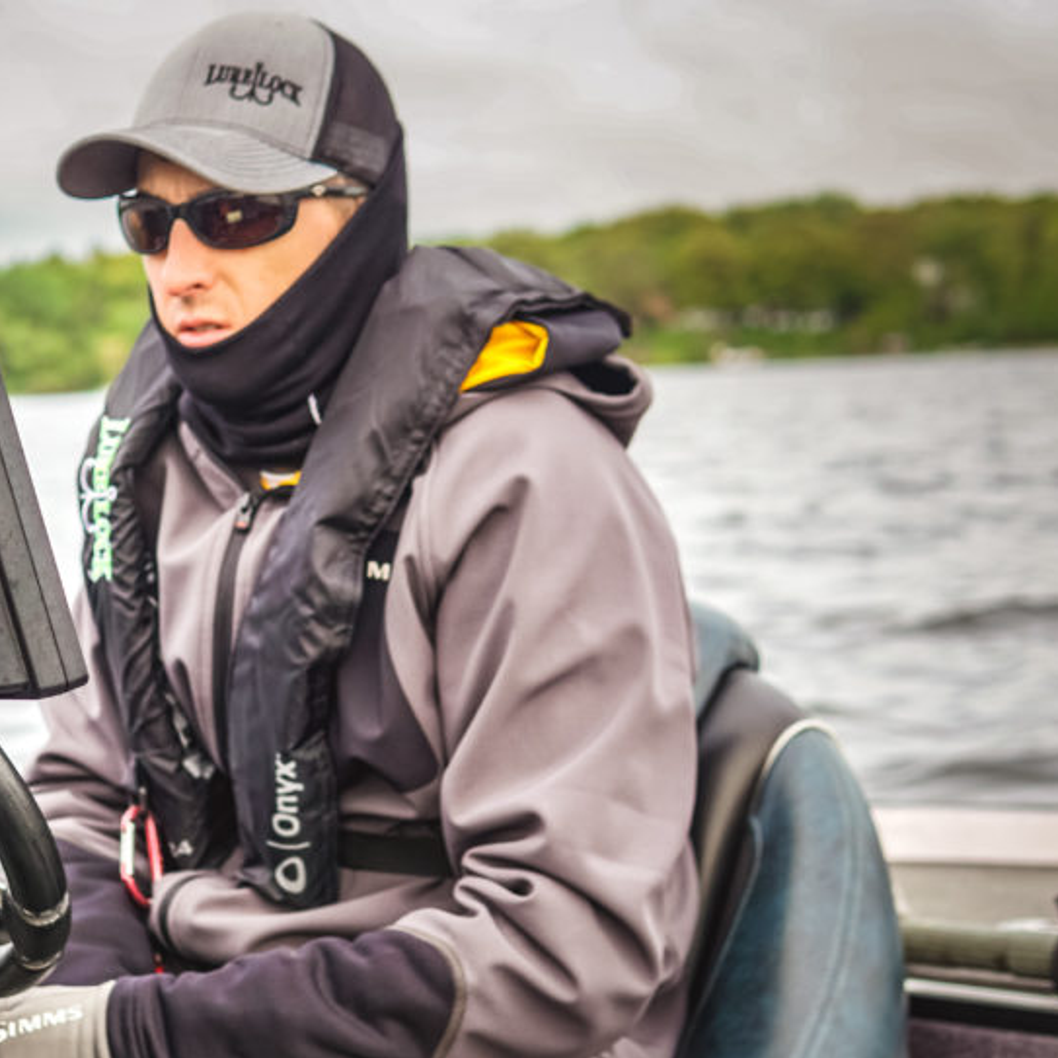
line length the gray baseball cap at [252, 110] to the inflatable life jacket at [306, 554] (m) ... 0.338
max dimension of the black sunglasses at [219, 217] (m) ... 0.179
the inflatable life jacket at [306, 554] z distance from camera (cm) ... 186.1
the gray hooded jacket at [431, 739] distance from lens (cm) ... 187.3
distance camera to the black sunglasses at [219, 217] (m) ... 1.933
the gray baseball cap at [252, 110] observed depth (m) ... 1.945
